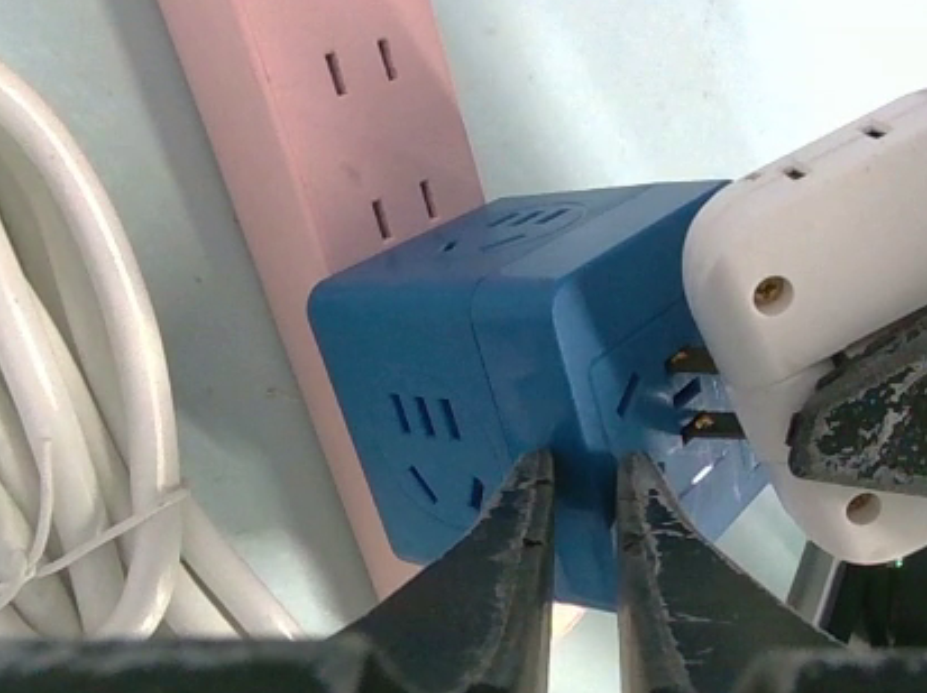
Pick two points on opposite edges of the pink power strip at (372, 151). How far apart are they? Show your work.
Real size ~ 4.8 cm
Endpoints: (234, 203), (461, 119)
Apparent size = sqrt((461 - 234)**2 + (203 - 119)**2) = 242 px
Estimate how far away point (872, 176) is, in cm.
12.9
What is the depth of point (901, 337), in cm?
13.3
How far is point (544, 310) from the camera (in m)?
0.14
